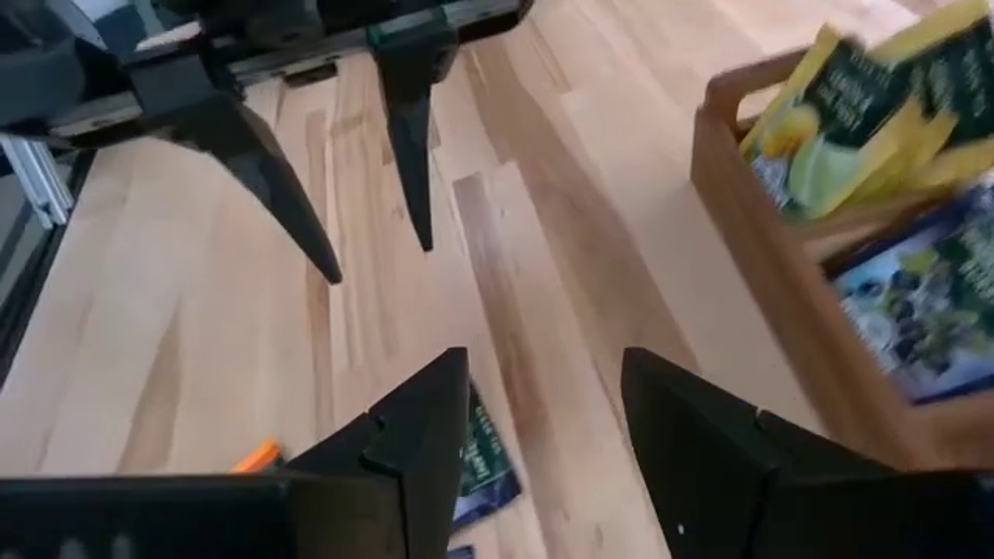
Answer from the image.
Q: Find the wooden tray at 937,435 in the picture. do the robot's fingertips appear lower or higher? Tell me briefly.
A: The robot's fingertips are higher in the picture.
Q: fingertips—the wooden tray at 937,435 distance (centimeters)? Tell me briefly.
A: Close to 12.6 cm.
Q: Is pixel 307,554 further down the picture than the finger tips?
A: Yes.
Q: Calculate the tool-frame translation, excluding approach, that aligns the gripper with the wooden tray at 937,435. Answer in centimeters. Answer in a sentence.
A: You'd move 11.7 cm to the right and 3.9 cm down.
